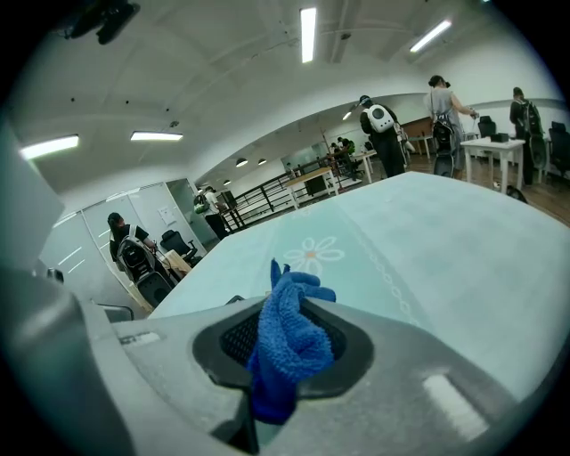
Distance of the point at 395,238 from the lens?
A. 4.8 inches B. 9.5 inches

B

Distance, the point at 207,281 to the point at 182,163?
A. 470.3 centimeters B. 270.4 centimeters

A

